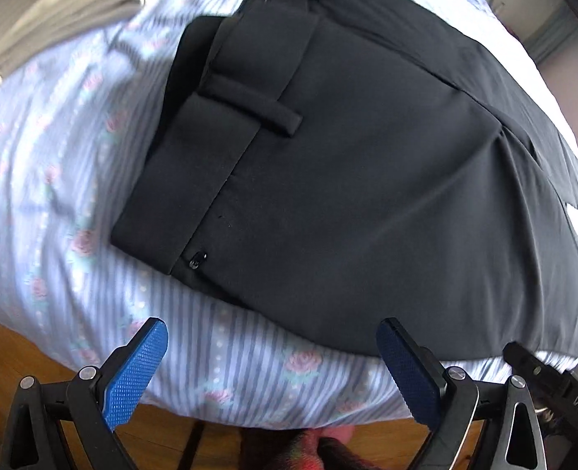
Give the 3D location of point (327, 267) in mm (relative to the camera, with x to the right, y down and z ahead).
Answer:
(20, 16, 129)

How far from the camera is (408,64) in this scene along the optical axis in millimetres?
150

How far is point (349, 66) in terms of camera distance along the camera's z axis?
5.42 inches

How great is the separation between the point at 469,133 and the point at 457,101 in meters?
0.029

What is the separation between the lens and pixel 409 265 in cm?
13.8

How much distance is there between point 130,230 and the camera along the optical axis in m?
0.113

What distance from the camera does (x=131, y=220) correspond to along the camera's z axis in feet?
0.371

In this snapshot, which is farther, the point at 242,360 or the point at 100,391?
the point at 242,360

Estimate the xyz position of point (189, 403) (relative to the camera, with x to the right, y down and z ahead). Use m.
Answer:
(-0.068, 0.117, 0.139)

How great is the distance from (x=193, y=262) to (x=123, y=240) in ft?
0.135

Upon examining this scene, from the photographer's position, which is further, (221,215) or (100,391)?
(221,215)

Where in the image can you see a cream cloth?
(80, 11)

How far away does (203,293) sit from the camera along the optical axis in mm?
124

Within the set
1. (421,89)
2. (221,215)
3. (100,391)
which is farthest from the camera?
(421,89)

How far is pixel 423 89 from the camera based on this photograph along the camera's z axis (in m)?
0.151

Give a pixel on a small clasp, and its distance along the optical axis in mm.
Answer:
[196, 259], 120 mm

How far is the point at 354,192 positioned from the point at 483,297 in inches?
5.15

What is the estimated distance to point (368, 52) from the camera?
14.1cm

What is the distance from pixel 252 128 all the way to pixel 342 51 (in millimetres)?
89
